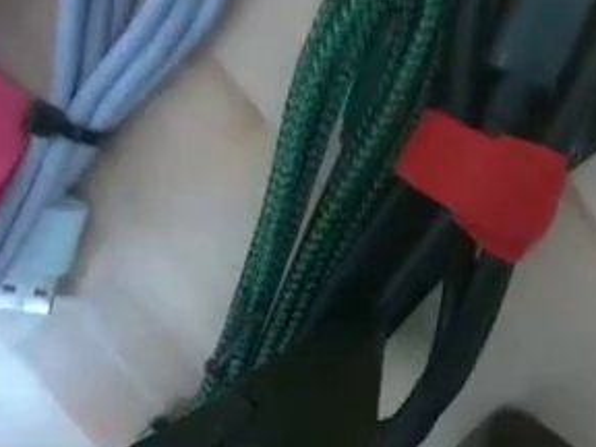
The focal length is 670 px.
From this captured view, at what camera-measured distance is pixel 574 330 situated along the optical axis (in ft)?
0.440

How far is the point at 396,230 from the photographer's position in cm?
11.9

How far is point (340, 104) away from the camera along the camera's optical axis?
12.6 cm

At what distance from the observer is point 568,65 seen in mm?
103

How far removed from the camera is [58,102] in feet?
0.473

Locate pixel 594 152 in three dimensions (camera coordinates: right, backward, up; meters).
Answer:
(0.058, -0.123, 0.014)

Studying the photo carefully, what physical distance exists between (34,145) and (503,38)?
93 mm

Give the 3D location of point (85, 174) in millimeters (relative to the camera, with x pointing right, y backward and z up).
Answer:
(-46, -162, 11)

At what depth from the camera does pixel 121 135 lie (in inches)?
6.17

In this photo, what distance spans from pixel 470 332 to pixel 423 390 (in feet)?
0.053

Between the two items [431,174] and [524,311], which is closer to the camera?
[431,174]

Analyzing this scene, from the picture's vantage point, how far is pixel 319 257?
0.129m

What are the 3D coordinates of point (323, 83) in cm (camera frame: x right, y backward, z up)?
(0.5, -12.3, 2.5)

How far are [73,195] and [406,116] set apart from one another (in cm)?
8.4

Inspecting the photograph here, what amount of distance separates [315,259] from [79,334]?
2.92 inches

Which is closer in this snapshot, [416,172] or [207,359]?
[416,172]

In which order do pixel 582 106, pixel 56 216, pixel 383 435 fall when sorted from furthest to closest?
pixel 56 216 > pixel 383 435 > pixel 582 106

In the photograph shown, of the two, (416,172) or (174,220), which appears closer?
(416,172)

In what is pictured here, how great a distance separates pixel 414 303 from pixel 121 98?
2.80 inches

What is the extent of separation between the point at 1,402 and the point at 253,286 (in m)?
0.089

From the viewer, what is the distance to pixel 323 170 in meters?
0.134

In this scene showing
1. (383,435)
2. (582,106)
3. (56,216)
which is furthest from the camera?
(56,216)

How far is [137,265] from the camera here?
16.5cm
